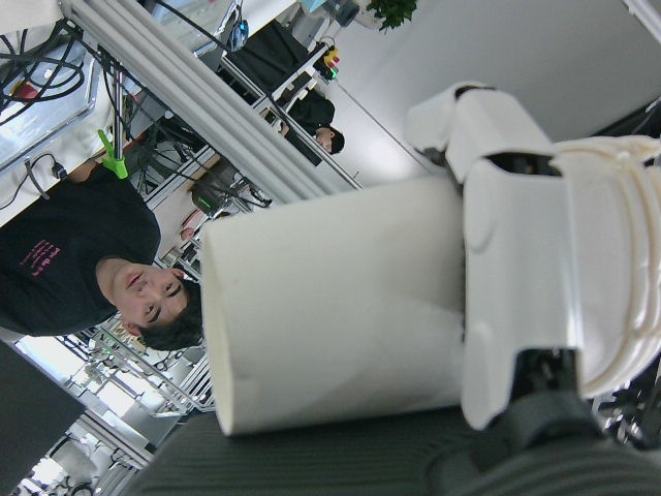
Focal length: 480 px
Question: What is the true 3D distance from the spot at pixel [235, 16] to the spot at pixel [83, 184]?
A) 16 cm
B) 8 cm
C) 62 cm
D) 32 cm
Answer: C

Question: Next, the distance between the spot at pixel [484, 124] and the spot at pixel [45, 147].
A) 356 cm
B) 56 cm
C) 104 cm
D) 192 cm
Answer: C

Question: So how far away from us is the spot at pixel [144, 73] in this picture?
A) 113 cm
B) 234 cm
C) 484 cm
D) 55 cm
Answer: D

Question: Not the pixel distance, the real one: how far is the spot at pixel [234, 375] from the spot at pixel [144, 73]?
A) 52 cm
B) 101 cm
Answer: A

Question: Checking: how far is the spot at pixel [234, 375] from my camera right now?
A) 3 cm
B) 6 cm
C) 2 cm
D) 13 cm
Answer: D

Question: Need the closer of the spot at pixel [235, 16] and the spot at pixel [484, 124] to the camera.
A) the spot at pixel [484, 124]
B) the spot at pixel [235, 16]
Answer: A

